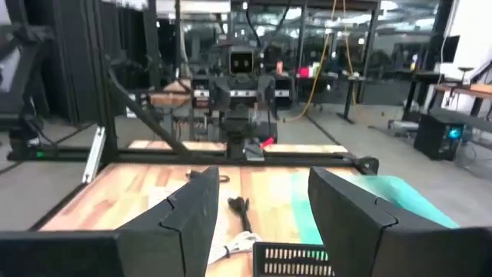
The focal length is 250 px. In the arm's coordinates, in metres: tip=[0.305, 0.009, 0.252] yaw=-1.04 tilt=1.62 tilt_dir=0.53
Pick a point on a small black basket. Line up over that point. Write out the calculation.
Small black basket: at (280, 258)
Where the gripper would land: below the image
Offset right in the image ≈ 0.045 m
Offset up in the image ≈ 0.202 m
Image right, in the arm's axes = (cos(yaw), sin(yaw)) = (cos(-1.04), sin(-1.04)) = (0.506, -0.862)
Image up, in the arm's axes = (-sin(yaw), cos(yaw)) = (0.862, 0.506)
Move = offset right × image right + offset up × image up = 0.045 × (0.506, -0.862) + 0.202 × (0.862, 0.506) = (0.197, 0.063) m
New position = tip + move = (0.305, 0.009) + (0.197, 0.063) = (0.502, 0.072) m
Length of the move = √(0.197² + 0.063²) = 0.207 m
Lined up before the move (within 0.02 m)? 0.207 ≥ 0.02, so no
